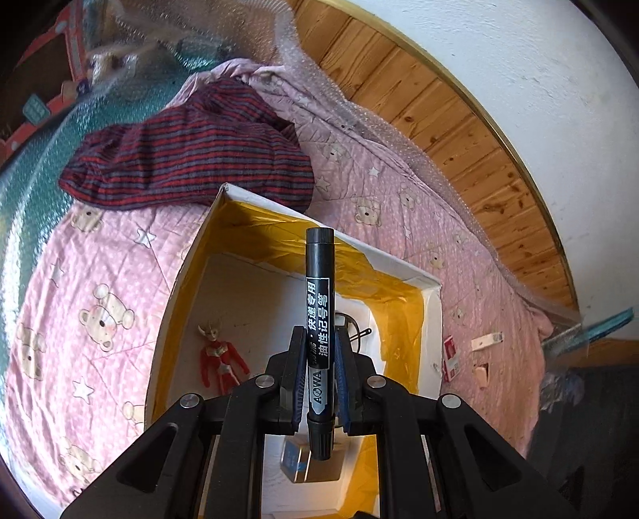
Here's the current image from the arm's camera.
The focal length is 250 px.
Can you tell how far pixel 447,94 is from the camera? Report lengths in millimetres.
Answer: 313 mm
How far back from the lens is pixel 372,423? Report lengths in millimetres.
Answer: 66 mm
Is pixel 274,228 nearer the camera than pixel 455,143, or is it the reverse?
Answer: pixel 274,228
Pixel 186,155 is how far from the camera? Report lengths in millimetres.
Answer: 221 mm
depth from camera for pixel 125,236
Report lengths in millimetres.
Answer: 210 mm
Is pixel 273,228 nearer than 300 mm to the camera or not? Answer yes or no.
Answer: yes
